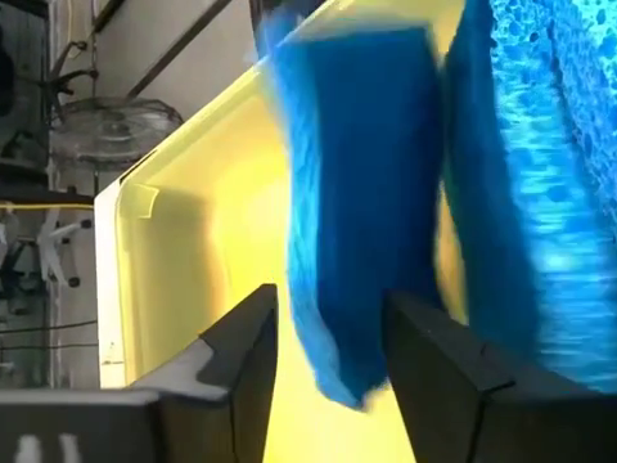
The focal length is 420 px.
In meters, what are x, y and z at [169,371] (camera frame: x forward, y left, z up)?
(0.062, 0.021, -0.021)

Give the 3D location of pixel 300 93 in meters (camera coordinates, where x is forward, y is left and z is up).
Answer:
(0.102, 0.002, 0.034)

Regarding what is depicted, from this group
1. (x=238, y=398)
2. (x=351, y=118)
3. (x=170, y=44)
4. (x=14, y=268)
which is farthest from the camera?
(x=14, y=268)

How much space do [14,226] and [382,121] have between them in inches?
115.25

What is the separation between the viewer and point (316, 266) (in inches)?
4.14

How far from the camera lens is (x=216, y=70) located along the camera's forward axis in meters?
1.794

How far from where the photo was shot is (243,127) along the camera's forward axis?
0.655 feet

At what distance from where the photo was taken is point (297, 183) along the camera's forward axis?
0.348 ft

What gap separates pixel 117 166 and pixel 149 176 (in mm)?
1578

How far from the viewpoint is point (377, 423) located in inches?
7.05

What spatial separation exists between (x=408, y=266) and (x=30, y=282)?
3488 millimetres

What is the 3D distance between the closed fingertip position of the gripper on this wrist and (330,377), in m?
0.019

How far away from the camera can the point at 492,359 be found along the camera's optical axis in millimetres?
69

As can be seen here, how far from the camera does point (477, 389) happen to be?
6.1 centimetres

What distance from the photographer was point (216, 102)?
18.3 centimetres

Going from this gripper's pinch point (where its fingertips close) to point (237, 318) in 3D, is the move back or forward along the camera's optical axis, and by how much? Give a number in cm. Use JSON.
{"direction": "back", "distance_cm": 2.7}

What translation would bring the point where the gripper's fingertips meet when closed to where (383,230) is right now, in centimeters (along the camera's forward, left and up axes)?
(0.1, -1.3, 2.0)

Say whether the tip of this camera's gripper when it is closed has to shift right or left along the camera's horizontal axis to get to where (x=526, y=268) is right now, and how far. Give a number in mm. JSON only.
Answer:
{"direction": "right", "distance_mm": 38}

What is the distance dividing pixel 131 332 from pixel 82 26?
3388mm

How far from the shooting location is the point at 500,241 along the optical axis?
92 millimetres

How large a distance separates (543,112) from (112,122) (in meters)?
1.799

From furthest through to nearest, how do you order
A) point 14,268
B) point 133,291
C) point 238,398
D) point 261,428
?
point 14,268 → point 133,291 → point 261,428 → point 238,398

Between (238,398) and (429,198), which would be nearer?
(238,398)

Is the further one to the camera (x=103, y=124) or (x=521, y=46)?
(x=103, y=124)

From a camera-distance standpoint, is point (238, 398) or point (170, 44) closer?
point (238, 398)

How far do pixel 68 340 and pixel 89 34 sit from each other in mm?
2063

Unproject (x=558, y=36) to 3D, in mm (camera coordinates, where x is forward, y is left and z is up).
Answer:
(85, -51, 39)
